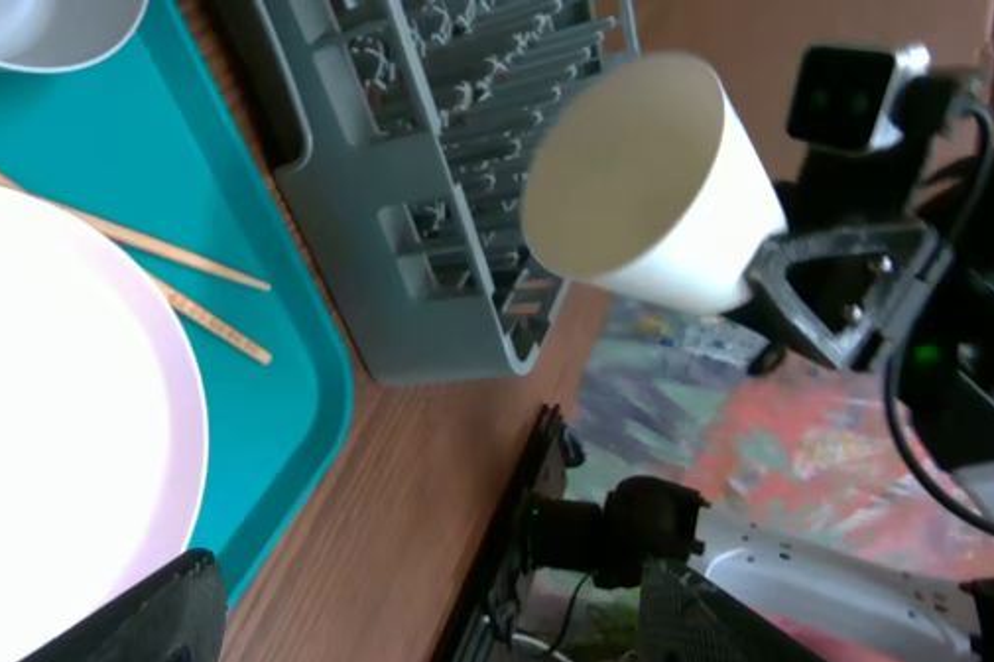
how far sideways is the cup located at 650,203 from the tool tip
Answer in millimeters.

right: 69 mm

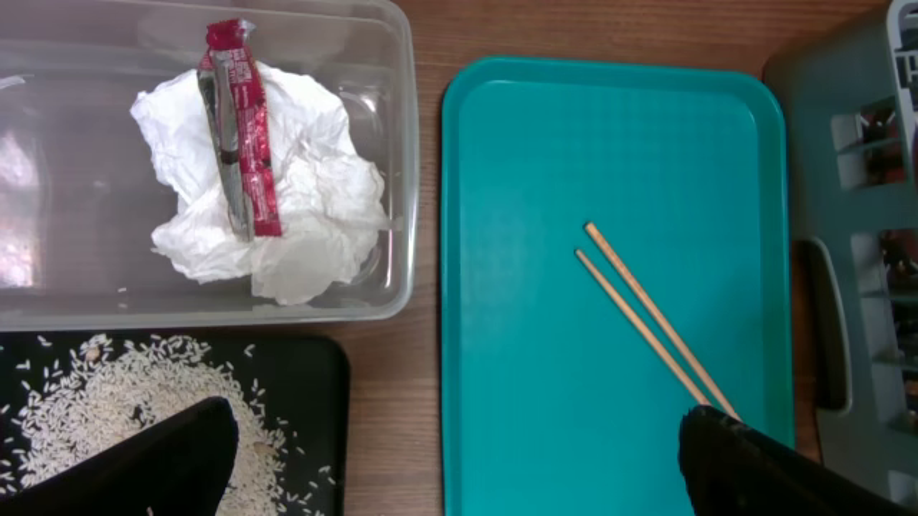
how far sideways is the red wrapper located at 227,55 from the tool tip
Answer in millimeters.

left: 125 mm

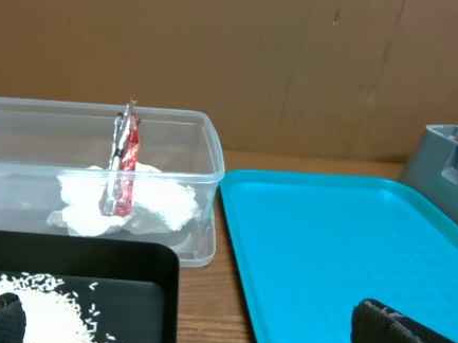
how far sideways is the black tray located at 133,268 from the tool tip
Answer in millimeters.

left: 52 mm

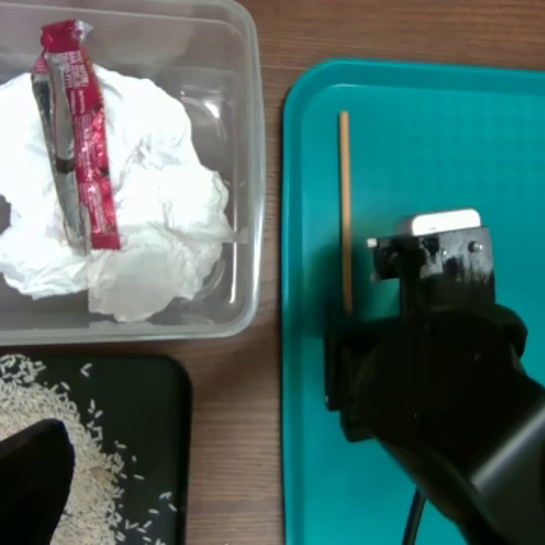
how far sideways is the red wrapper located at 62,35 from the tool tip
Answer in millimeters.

left: 126 mm

